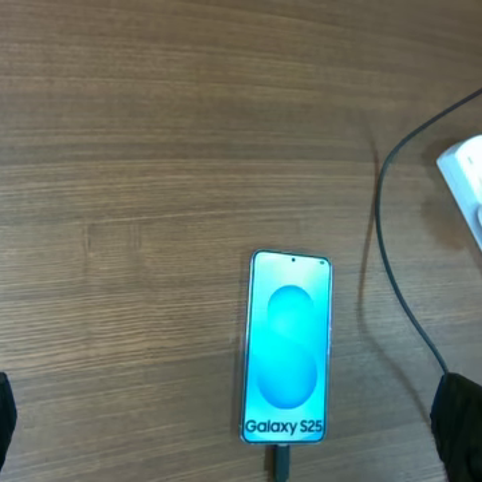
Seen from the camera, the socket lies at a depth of 41 cm.
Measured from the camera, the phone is 33 cm away.
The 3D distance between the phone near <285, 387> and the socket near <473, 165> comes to 27 cm.
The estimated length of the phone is 14 cm.
